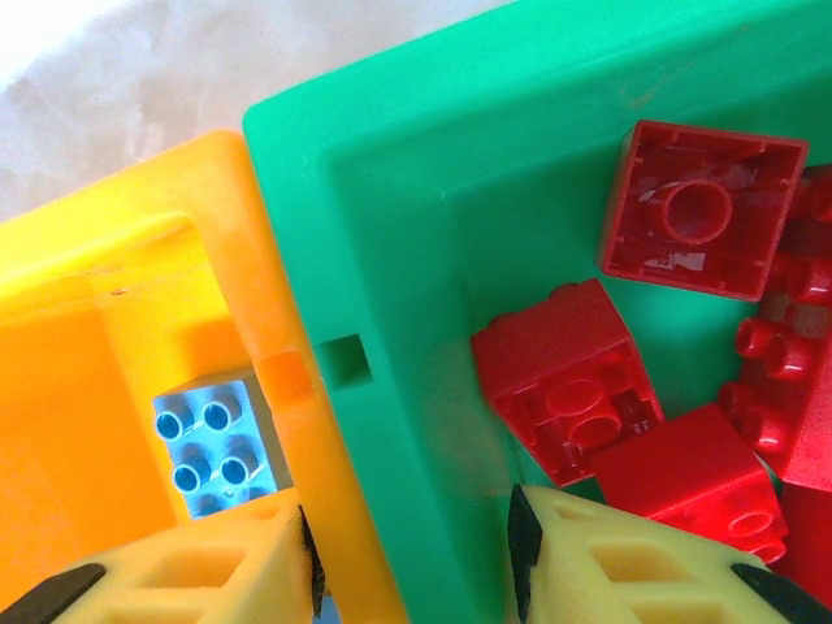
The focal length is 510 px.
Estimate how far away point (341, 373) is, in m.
0.069
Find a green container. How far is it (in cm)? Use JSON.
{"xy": [429, 243], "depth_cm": 10.8}
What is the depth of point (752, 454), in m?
0.107
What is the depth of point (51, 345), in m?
0.150
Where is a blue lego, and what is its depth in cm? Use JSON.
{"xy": [221, 447], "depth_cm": 14.5}
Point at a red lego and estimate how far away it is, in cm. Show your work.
Location: (562, 371)
Endpoints: (525, 310), (604, 445)
Apparent size = sqrt((604 - 525)^2 + (445 - 310)^2) = 156 px
True size: about 3.6 cm
Distance from the camera = focal length * true size / apparent size = 510 * 3.6 / 156 = 11.8 cm
